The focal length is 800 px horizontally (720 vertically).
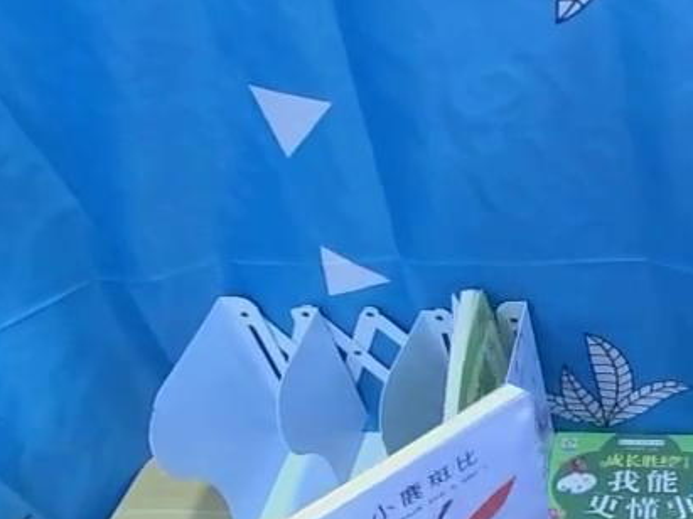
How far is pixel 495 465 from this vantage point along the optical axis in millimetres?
424

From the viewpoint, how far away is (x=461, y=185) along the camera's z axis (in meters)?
0.55

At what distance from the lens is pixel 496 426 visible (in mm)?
413

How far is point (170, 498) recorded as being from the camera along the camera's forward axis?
77.4cm

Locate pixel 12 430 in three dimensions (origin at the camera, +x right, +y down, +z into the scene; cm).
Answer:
(-23.7, 14.4, 69.4)

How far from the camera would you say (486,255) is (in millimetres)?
589

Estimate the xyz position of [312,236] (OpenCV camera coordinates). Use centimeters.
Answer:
(-2.3, -1.8, 63.5)

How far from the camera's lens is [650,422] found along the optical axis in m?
0.66

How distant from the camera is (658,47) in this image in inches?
17.01

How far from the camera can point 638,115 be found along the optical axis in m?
0.47

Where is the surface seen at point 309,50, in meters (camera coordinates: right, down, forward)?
(-0.019, -0.141, 0.531)

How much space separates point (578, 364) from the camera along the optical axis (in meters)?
0.63
